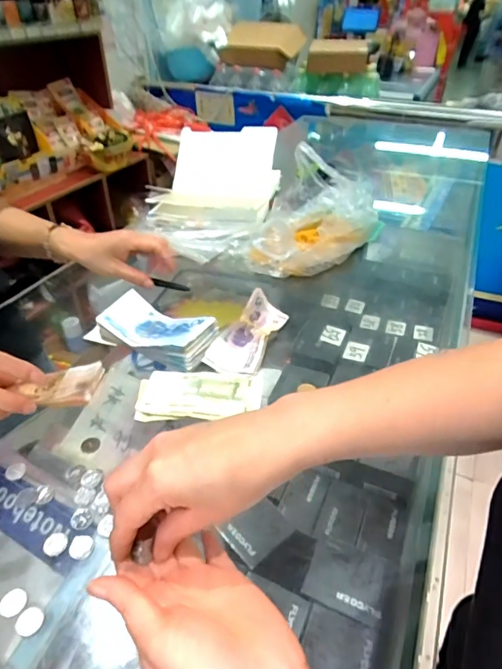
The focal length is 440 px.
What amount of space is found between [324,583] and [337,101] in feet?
6.70

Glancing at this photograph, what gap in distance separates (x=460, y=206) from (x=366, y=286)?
0.78 meters

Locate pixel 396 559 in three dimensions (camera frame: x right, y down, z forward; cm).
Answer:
(14.8, 22.9, 45.1)

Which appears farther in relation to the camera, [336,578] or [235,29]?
[235,29]

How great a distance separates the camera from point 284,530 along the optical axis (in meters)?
0.46

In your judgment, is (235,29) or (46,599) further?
(235,29)

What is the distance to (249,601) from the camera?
26.6 cm

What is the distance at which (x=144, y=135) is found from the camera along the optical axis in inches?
83.04

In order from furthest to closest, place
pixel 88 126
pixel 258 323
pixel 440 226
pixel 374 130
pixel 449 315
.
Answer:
pixel 374 130, pixel 88 126, pixel 440 226, pixel 449 315, pixel 258 323

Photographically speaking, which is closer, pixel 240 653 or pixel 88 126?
pixel 240 653

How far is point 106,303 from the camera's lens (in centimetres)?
175.5

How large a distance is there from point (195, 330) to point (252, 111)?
2.07 m

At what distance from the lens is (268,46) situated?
7.801 feet

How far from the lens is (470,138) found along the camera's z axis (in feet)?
5.75

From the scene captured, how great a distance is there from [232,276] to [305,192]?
1.051 feet

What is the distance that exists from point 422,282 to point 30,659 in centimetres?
76.6

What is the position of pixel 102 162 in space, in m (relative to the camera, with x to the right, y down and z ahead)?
(-0.588, -0.681, 1.746)

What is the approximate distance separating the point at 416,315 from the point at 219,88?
1.93 m

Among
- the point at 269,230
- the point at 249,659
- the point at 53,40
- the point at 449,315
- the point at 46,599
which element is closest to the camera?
the point at 249,659

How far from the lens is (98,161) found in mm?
1742

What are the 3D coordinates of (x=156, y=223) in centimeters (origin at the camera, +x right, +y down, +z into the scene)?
(-17.5, -20.7, 81.9)

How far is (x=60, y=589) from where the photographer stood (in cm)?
43.9

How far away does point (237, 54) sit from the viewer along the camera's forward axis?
2.42m
